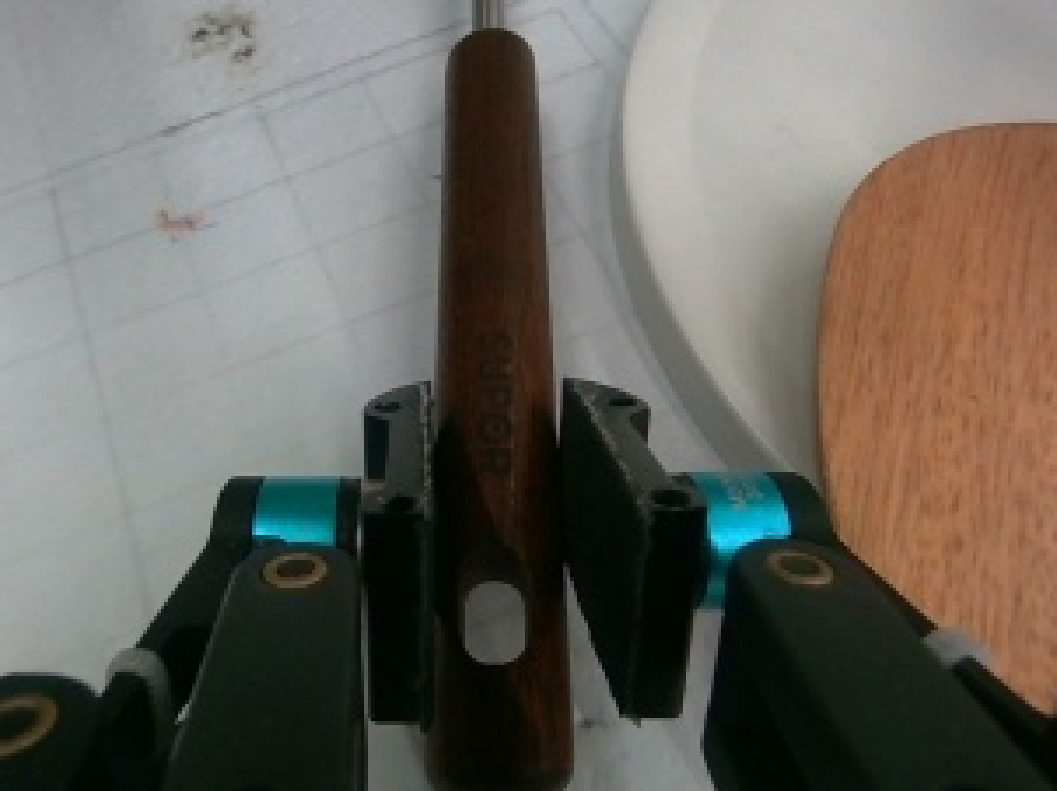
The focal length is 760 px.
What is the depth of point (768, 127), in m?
0.137
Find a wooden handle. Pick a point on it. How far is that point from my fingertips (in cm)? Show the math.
Where the fingertips would meet: pixel (479, 463), depth ≈ 11.2 cm
Wooden handle: pixel (498, 740), depth ≈ 8.1 cm
Ahead = object depth − fingertip depth = 8.1 − 11.2 = -3.1 cm
Right of the fingertips ≈ 0.0 cm
Down from the fingertips ≈ 2.8 cm
Straight-line distance = √(ahead² + right² + down²) = √((-3.1)² + 0.0² + 2.8²) = 4.2 cm
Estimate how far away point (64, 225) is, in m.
0.159
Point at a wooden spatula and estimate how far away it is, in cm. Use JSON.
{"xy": [988, 358], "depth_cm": 10.2}
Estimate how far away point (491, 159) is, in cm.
12.2
